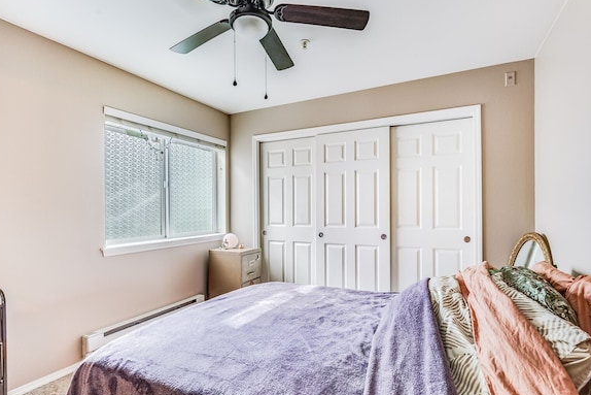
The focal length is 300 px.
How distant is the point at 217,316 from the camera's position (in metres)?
1.63

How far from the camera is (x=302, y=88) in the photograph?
316cm

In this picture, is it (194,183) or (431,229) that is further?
(194,183)

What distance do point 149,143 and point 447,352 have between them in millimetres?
3030

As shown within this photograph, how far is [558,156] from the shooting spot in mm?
1910

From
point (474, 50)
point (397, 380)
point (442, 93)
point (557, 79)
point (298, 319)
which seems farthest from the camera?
point (442, 93)

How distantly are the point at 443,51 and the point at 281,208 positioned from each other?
234 cm

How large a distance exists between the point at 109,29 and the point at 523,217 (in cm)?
349

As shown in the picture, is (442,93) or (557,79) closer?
(557,79)

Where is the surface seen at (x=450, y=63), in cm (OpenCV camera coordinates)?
(135, -117, 259)

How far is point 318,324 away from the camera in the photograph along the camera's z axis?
151 cm

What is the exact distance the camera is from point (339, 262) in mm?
3348

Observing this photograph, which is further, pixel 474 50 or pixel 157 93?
pixel 157 93

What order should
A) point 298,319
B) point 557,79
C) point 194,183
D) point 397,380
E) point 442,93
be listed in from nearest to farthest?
1. point 397,380
2. point 298,319
3. point 557,79
4. point 442,93
5. point 194,183

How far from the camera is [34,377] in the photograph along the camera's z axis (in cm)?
213

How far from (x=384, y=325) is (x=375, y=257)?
1917 millimetres

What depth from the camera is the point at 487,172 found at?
263 centimetres

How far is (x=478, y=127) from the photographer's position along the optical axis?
104 inches

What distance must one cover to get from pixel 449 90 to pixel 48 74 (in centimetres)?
328

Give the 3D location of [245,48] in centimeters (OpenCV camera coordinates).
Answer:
(-39, -115, 236)

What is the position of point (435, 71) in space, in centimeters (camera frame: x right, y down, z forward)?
(130, -116, 275)

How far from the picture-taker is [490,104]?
262 centimetres

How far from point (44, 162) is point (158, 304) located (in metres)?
1.60
